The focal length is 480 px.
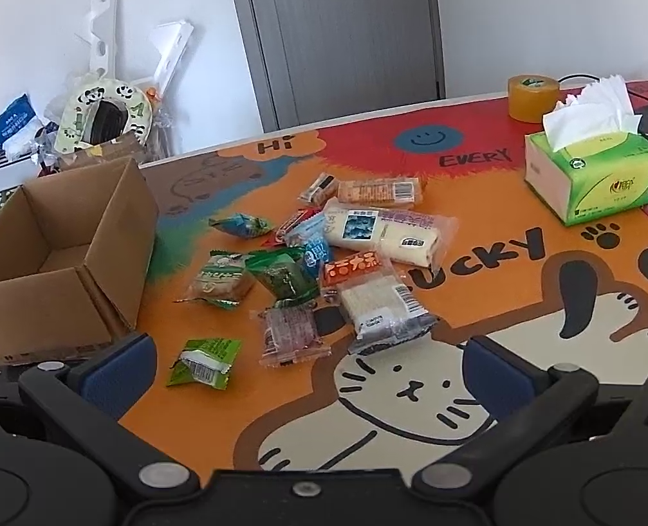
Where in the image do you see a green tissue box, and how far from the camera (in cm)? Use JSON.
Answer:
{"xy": [596, 172], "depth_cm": 38.4}

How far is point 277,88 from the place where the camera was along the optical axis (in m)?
2.002

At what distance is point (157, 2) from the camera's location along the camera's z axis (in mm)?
1690

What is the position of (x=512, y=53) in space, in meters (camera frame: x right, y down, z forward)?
(0.612, -0.659, 1.346)

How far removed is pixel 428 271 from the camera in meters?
0.409

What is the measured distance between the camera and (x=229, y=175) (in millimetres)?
623

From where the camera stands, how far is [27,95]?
179.6 centimetres

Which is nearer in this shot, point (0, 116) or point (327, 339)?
point (327, 339)

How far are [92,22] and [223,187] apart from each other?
151.0 centimetres

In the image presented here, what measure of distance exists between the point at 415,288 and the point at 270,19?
178.0 cm

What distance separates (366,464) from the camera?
10.94 inches

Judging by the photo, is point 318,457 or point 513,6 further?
point 513,6

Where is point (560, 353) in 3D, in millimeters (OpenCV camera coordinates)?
(171, 68, 313)

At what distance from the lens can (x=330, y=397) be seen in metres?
0.323

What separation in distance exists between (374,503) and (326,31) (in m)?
2.086

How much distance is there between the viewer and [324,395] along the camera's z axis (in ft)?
1.067

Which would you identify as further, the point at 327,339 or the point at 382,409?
the point at 327,339

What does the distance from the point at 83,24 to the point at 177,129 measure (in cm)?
65.3
